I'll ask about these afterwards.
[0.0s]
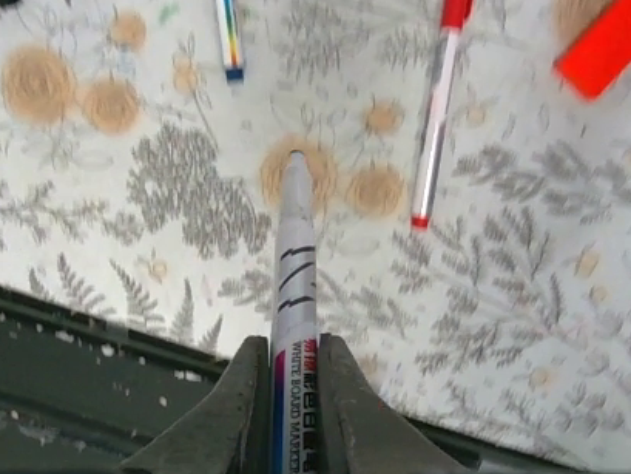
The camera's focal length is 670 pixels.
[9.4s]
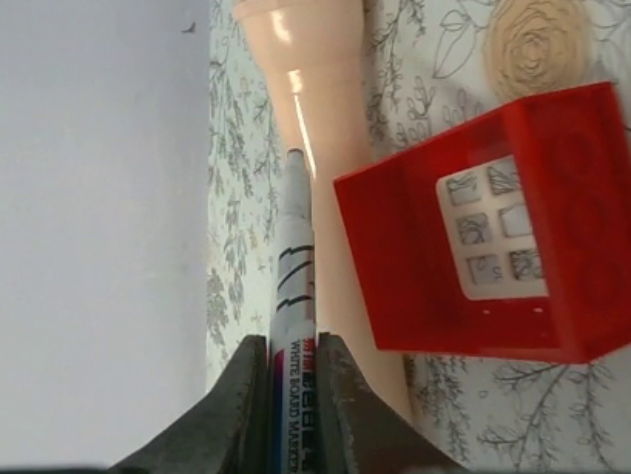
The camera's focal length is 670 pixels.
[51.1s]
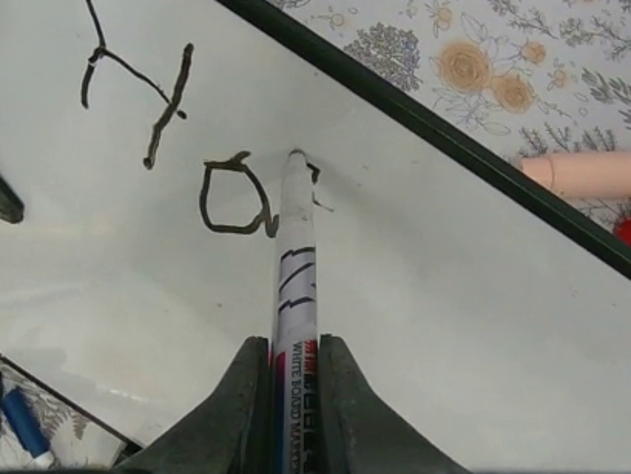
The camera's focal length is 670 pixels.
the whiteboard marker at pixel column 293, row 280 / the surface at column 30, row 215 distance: 176 millimeters.
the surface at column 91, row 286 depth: 293 millimeters.
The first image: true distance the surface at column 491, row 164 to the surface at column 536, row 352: 108 millimeters.
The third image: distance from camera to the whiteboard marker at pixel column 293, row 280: 136 millimeters.
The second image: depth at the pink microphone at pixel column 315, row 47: 236 millimeters.
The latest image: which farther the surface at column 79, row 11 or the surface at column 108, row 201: The surface at column 108, row 201.
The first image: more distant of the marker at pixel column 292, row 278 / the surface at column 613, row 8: The surface at column 613, row 8.
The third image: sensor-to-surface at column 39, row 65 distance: 211 millimeters.
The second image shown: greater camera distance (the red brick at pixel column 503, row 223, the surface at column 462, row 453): The surface at column 462, row 453.
